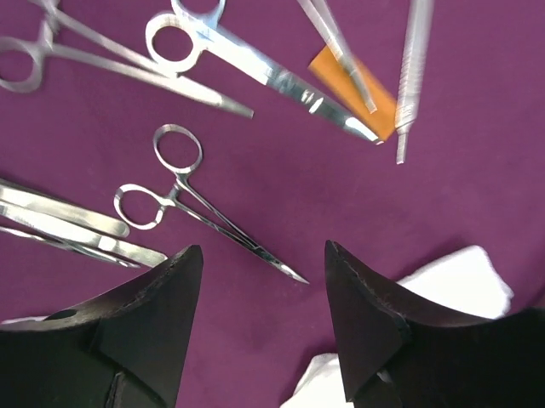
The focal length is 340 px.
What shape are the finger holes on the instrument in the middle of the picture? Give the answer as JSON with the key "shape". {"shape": "oval rings"}
Range to the surface at (82, 19)? It's roughly 17.2 centimetres from the lens.
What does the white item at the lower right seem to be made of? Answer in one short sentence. It seems to be made of soft cloth or gauze.
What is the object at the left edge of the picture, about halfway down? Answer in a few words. Metal tweezers or forceps
Quick one: depth of the surface at (445, 70)? It's about 18.6 centimetres away.
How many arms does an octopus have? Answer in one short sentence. An octopus has eight arms.
Along the optical axis, what's the offset from the surface at (92, 317) to the scalpel at pixel (414, 76)? Roughly 11.5 centimetres farther from the camera.
